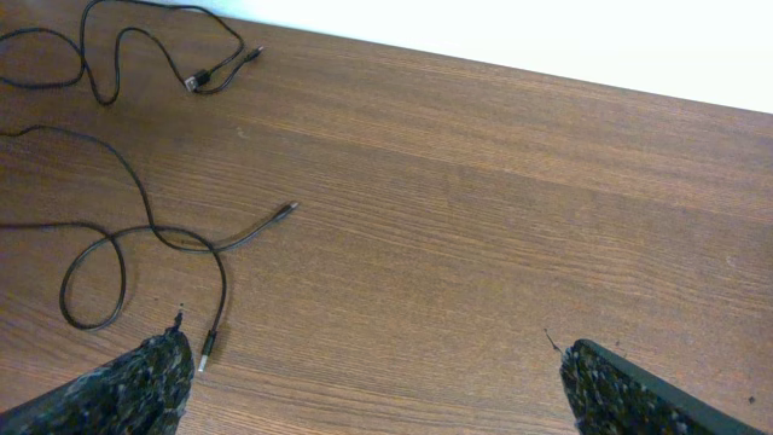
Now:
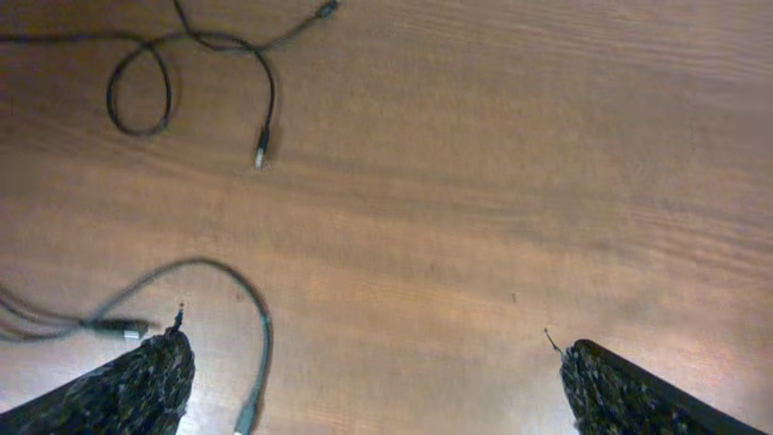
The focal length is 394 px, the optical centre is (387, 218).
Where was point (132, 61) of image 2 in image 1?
[92, 252]
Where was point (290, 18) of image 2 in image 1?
[248, 218]
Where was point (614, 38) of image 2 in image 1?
[538, 250]
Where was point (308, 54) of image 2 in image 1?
[262, 255]
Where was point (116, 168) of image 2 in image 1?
[57, 364]
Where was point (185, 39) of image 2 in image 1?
[147, 233]
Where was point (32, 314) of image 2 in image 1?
out of view
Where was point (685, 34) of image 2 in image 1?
[599, 249]
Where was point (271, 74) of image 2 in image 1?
[224, 273]
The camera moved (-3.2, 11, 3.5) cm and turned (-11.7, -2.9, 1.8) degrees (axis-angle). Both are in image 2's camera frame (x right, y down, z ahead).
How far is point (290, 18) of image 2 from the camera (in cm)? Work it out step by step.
Same point in image 1: (248, 218)
Lens distortion: small
Without the rotation = (248, 218) rotated by (11.7, 2.9, -1.8) degrees = (266, 141)
Parallax in y = 141 - 18 = 123 px
Pixels from centre = 141 - 218 = -77 px
Depth = (focal length × move down - pixels from centre × move ahead) / parallax = (394 × 11 - (-77) × 3.5) / 123 = (4334 - (-269.5)) / 123 = 4603.5 / 123 = 37.4 cm
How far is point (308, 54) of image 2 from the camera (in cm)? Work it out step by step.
Same point in image 1: (262, 255)
Lens distortion: small
Without the rotation = (262, 255) rotated by (11.7, 2.9, -1.8) degrees = (284, 178)
Parallax in y = 178 - 54 = 124 px
Pixels from centre = 178 - 218 = -40 px
Depth = (focal length × move down - pixels from centre × move ahead) / parallax = (394 × 11 - (-40) × 3.5) / 124 = (4334 - (-140)) / 124 = 4474 / 124 = 36.1 cm
